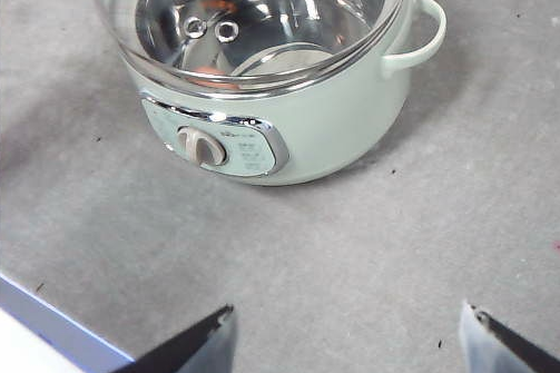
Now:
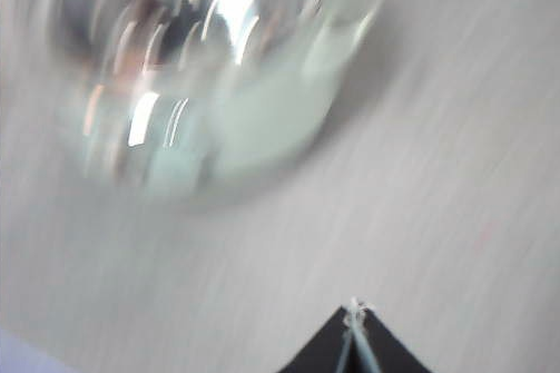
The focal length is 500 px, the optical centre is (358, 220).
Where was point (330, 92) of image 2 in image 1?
[398, 99]
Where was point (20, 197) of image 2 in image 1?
[92, 188]
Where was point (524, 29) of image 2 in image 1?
out of view
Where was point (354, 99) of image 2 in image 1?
[421, 106]
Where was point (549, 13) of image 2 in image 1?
out of view
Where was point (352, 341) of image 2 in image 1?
on the gripper
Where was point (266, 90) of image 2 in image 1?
[337, 97]
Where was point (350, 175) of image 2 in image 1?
[412, 184]
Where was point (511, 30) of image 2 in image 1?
out of view
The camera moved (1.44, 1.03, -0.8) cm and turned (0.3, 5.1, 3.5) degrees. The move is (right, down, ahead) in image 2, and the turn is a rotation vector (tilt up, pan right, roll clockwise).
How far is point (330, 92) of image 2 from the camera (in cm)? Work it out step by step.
Same point in image 1: (398, 99)
Lens distortion: small
Without the rotation = (398, 99) rotated by (-0.3, -5.1, -3.5) degrees = (346, 101)
Disparity in x = 346 - 330 = 16 px
Pixels from centre = 346 - 358 = -12 px
Depth = (focal length × move right - pixels from centre × move ahead) / disparity = (500 × 1.44 - (-12) × (-0.8)) / 16 = (720 - 9.6) / 16 = 710.4 / 16 = 44.4 cm
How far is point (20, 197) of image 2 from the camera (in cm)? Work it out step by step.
Same point in image 1: (92, 188)
Lens distortion: small
Without the rotation = (92, 188) rotated by (-0.3, -5.1, -3.5) degrees = (30, 208)
Disparity in y = 208 - 197 = 11 px
Pixels from centre = 208 - 220 = -12 px
Depth = (focal length × move down - pixels from centre × move ahead) / disparity = (500 × 1.03 - (-12) × (-0.8)) / 11 = (515 - 9.6) / 11 = 505.4 / 11 = 45.9 cm
